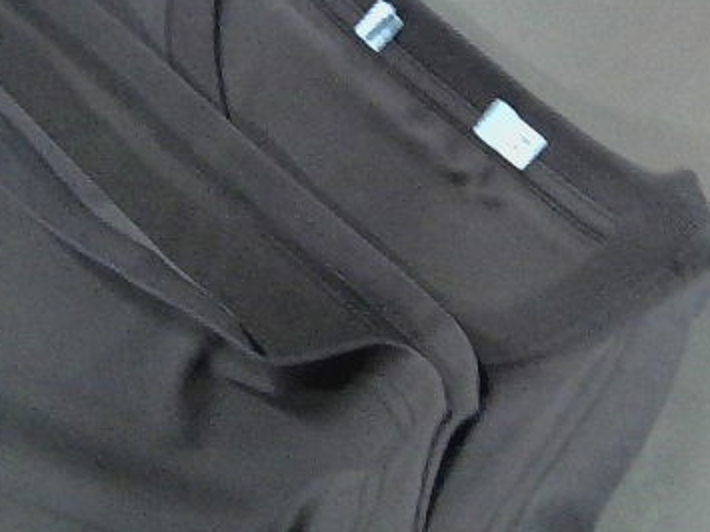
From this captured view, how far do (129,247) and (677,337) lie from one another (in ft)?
0.542

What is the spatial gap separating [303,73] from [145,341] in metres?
0.098

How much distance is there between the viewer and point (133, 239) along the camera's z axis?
29.2 centimetres

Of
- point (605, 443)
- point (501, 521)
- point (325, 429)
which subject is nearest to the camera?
point (501, 521)

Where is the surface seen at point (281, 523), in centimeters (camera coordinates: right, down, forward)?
(-2.1, 7.4, 27.2)

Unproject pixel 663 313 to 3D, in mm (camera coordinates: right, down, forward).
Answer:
(84, 13, 254)

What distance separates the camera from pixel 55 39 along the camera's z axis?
0.956 feet

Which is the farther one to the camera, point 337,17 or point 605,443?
point 337,17

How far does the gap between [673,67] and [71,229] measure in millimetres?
194

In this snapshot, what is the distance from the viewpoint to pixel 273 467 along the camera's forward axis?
0.276 meters

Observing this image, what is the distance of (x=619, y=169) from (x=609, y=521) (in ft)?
0.361

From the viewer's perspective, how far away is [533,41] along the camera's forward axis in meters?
0.282

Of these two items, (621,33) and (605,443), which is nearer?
(605,443)

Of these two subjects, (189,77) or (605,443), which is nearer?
(605,443)

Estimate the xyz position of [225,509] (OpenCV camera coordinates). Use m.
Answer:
(-0.038, 0.072, 0.279)

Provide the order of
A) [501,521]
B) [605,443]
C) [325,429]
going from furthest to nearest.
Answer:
[325,429], [605,443], [501,521]

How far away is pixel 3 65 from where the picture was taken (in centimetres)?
29.7

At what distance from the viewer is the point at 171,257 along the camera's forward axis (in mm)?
290

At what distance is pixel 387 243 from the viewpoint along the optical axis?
0.919 ft

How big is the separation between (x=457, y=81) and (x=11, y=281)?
0.157m

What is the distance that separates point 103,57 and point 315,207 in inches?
3.29

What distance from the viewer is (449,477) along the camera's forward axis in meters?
0.226

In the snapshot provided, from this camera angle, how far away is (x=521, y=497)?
216mm
